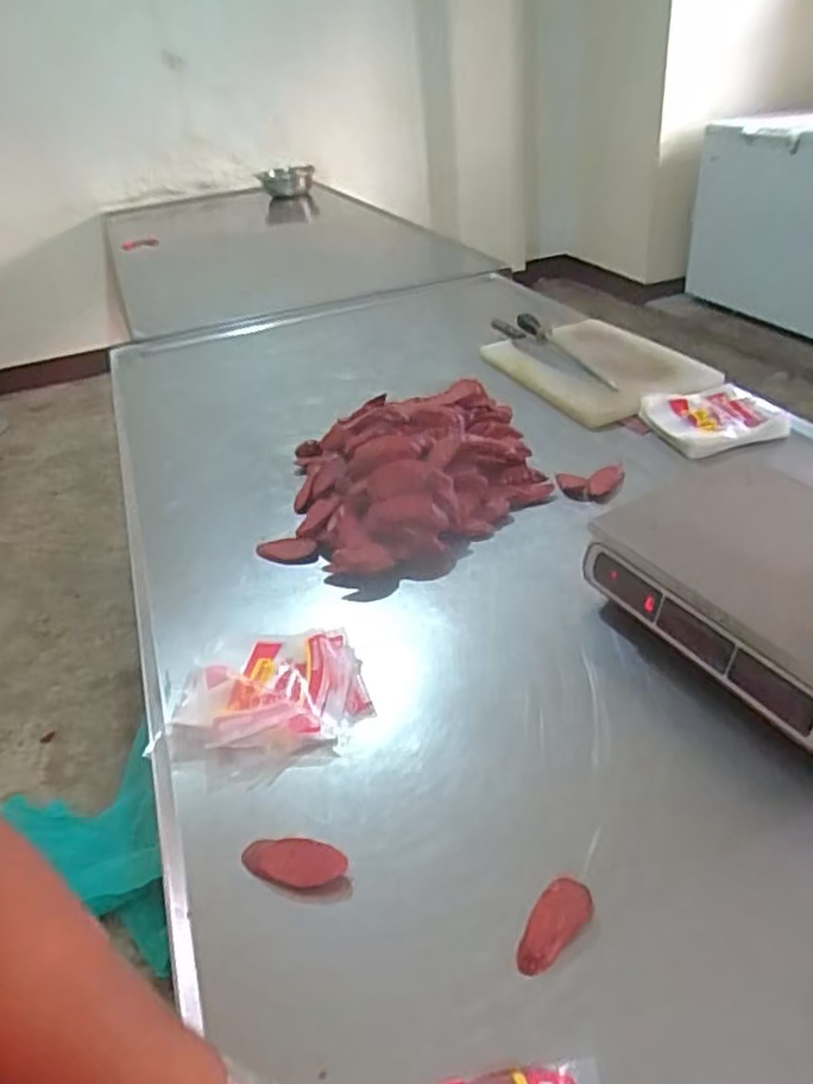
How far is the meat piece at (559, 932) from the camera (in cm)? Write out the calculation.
Edge pixels: (585, 884), (517, 970)
Real size ≈ 8.8 cm
Size in pixels = √((585 − 517)² + (970 − 884)²) = 110 px
Focal length ≈ 740 px
Depth = focal length × real size / size in pixels = 740 × 8.8 / 110 = 59.2 cm
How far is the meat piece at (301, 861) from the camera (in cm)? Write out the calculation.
Edge pixels: (241, 860), (348, 861)
Real size ≈ 9.6 cm
Size in pixels = √((348 − 241)² + (861 − 860)²) = 107 px
Depth = focal length × real size / size in pixels = 740 × 9.6 / 107 = 66.4 cm
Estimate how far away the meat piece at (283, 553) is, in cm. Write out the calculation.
Edge pixels: (255, 551), (318, 551)
Real size ≈ 8.9 cm
Size in pixels = 318 − 255 = 63 px
Depth = focal length × real size / size in pixels = 740 × 8.9 / 63 = 104.5 cm
